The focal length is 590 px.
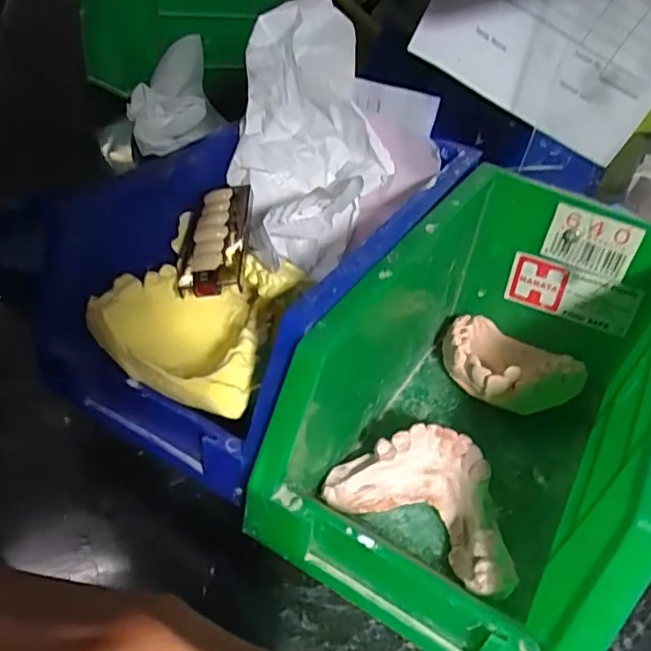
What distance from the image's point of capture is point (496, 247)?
0.271 meters

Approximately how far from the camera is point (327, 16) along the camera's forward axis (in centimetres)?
25.7

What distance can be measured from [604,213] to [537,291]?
4.6 cm

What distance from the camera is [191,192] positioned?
0.239 m

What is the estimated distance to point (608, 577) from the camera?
0.135 meters

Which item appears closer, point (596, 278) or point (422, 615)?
point (422, 615)

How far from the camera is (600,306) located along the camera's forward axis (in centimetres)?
26.0

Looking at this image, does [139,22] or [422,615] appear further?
[139,22]

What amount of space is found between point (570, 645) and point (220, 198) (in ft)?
0.605

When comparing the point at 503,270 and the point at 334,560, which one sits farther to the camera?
the point at 503,270

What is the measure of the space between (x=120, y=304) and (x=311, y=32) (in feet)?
0.483

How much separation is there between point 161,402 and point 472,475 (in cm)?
11.3

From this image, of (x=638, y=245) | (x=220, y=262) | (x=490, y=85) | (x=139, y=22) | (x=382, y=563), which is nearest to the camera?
(x=382, y=563)

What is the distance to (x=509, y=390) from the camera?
0.802ft

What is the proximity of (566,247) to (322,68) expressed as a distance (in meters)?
0.131

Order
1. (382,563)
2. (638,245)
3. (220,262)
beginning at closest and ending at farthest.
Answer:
1. (382,563)
2. (220,262)
3. (638,245)

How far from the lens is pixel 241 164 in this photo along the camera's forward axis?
0.813 feet

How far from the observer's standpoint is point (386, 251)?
195mm

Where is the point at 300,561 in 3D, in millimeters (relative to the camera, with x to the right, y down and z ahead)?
(-8, 72, 178)

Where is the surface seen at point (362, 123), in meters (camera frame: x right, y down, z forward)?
(0.016, -0.086, 0.251)

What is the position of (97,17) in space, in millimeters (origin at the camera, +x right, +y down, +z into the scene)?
(-212, -286, 548)

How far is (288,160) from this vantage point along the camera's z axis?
0.251 meters

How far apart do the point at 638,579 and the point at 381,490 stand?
97 millimetres
